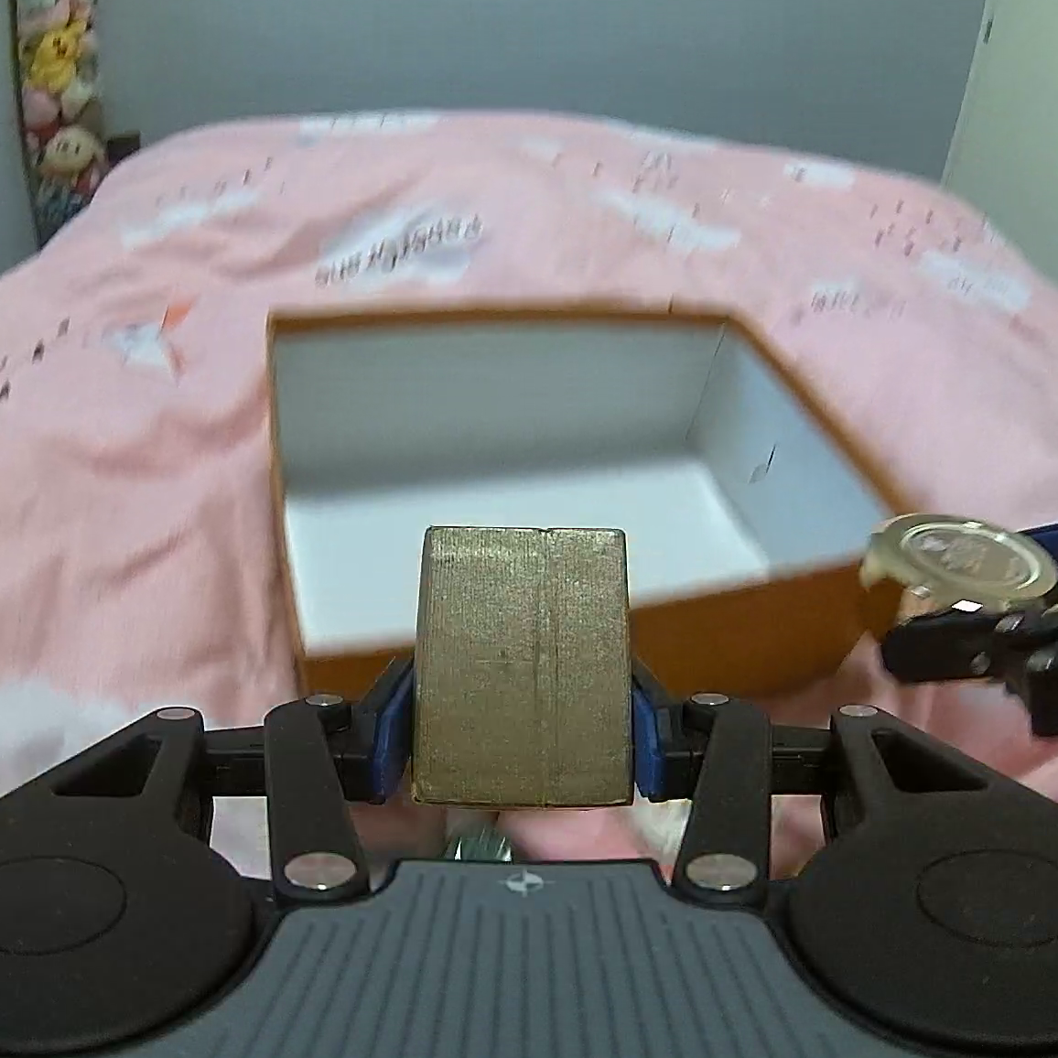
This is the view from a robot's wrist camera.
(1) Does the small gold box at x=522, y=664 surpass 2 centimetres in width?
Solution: Yep.
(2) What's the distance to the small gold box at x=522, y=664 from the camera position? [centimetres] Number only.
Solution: 12.4
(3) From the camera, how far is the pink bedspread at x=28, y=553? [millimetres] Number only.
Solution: 250
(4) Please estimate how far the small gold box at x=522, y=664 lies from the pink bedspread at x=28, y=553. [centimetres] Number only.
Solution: 25.7
